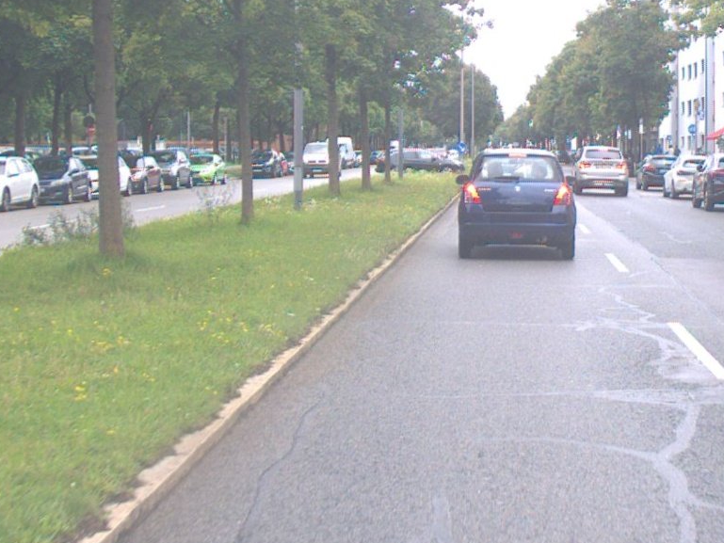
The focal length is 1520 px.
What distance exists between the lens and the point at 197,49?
74.2 ft

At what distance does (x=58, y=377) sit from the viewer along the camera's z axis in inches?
358

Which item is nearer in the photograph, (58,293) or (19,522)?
(19,522)

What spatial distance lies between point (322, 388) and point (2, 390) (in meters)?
2.13

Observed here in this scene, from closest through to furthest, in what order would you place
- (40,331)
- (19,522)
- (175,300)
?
(19,522) → (40,331) → (175,300)

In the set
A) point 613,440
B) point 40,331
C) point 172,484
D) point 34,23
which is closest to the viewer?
point 172,484

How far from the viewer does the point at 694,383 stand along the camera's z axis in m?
9.90

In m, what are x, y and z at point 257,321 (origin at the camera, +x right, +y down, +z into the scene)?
(-0.78, 0.35, 11.71)

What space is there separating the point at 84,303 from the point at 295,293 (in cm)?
181

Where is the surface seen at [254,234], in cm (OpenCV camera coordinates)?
(-146, -49, 2123)

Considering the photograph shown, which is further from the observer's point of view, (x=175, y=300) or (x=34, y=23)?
(x=34, y=23)

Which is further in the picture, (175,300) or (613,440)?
(175,300)

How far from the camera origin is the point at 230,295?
539 inches

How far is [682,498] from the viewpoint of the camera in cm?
668

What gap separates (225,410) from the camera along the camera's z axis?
828cm

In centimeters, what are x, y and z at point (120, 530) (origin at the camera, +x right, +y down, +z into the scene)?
(-91, 93, 599)

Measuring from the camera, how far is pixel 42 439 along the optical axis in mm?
7068

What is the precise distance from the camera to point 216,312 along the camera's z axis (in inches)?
464

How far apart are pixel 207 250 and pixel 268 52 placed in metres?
6.09

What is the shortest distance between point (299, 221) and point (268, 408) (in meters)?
15.4

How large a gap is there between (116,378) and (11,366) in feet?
2.99

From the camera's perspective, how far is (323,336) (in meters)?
12.0

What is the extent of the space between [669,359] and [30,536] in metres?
6.59
